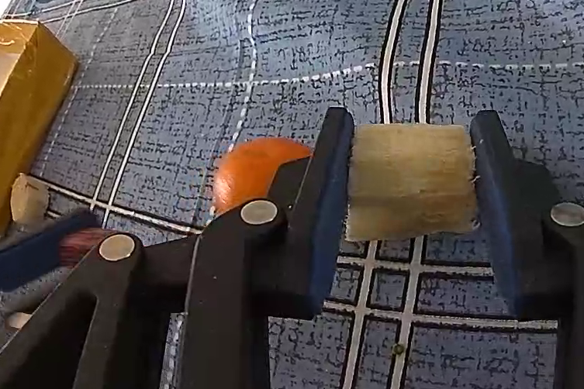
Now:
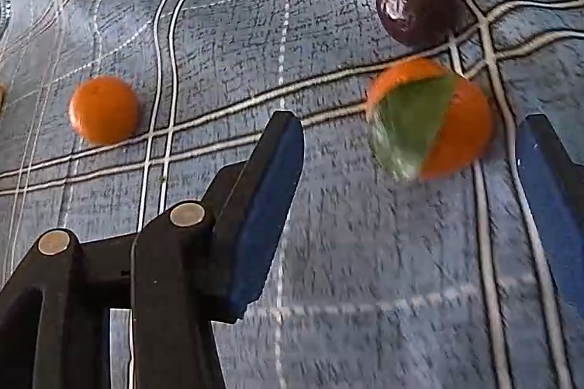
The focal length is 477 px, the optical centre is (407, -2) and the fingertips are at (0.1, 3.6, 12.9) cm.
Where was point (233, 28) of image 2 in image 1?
[556, 128]
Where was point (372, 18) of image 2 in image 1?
out of view
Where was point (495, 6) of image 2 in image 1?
out of view
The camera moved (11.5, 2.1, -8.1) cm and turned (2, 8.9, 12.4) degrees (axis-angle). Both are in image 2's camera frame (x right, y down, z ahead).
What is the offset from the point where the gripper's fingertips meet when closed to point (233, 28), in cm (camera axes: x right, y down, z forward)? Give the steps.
Same point in image 1: (556, 128)
Lens distortion: noticeable, but triangulation still works here
Corrected for the turn = (556, 128) rotated by (-2, -8.9, -12.4) degrees = (504, 114)
Parallax in x = 504 - 233 = 271 px
Pixels from centre = 504 - 407 = 97 px
Depth = (focal length × move right - pixels from centre × move ahead) / parallax = (477 × 11.5 - 97 × (-8.1)) / 271 = (5485.5 - (-785.7)) / 271 = 6271.2 / 271 = 23.1 cm
Right of the camera ≈ -8.8 cm
Down from the camera ≈ 1.5 cm
Offset = (right, down, depth) - fingertips = (-8.8, 1.5, 23.1) - (0.1, 3.6, 12.9) = (-8.9, -2.1, 10.2) cm
If I closed now, would that point be between the fingertips? no
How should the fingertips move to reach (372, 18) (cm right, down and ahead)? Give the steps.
Same point in image 1: out of view, so can't triangulate
Estimated depth ≈ 19.6 cm
Right of the camera = (x - centre x) × depth / focal length = (372 - 407) × 19.6 / 477 = -1.4 cm
Down from the camera = (y - centre y) × depth / focal length = (18 - (-2)) × 19.6 / 477 = 0.8 cm
Offset = (right, down, depth) - fingertips = (-1.4, 0.8, 19.6) - (0.1, 3.6, 12.9) = (-1.5, -2.8, 6.7) cm
If I closed now, would that point be between the fingertips? no
